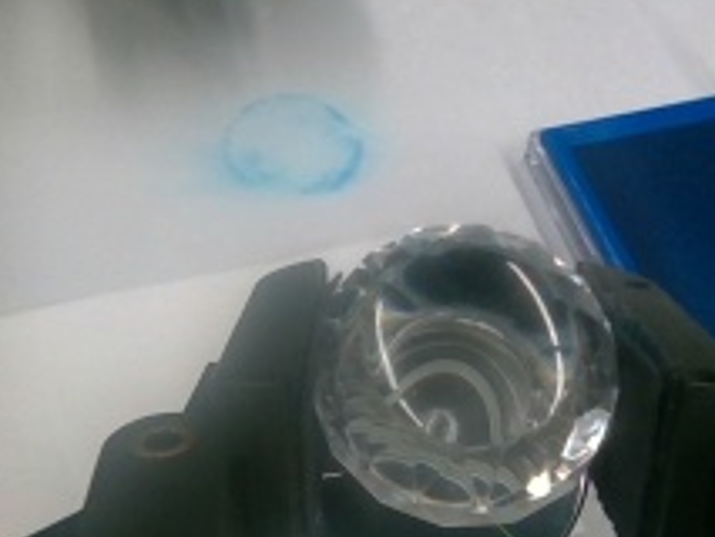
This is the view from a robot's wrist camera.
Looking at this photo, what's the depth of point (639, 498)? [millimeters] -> 79 mm.
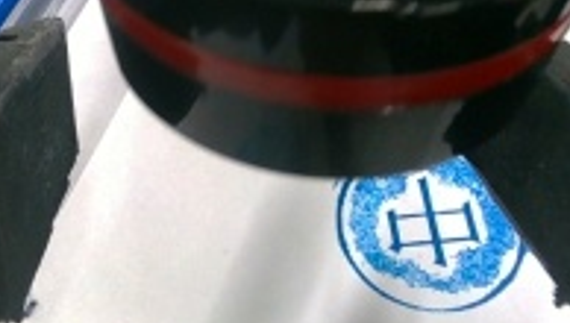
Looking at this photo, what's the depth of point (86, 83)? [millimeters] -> 163 mm.
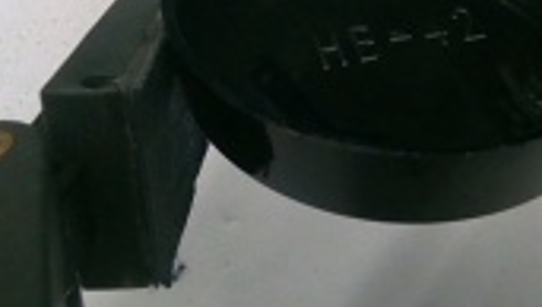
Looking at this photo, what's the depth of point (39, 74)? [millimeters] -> 180 mm.
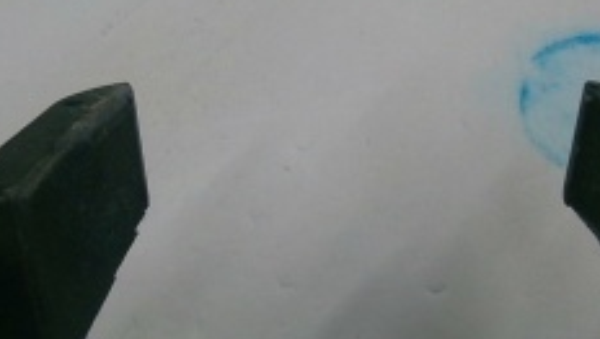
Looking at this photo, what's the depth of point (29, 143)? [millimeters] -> 80 mm.
